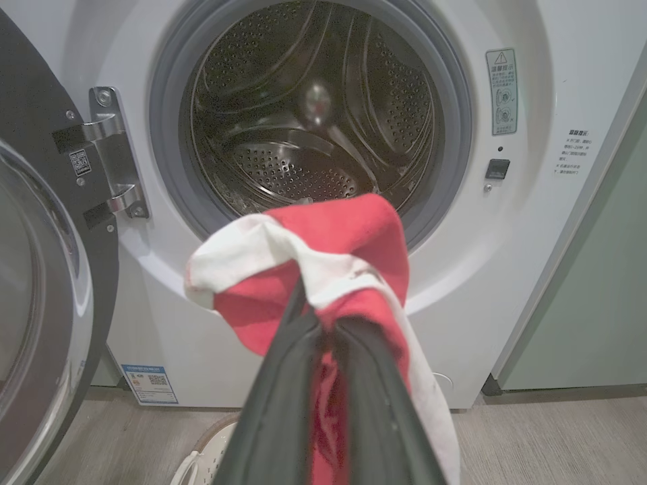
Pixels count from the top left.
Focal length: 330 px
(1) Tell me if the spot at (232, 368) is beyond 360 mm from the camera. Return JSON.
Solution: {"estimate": true}
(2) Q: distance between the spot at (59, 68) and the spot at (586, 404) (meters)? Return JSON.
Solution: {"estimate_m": 0.970}
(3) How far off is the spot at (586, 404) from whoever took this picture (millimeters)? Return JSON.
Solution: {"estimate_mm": 641}
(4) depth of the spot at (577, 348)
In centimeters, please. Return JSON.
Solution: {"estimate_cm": 51.2}
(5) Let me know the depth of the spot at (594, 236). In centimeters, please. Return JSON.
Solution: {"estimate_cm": 38.5}
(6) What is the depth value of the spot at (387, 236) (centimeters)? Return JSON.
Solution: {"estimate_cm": 9.5}
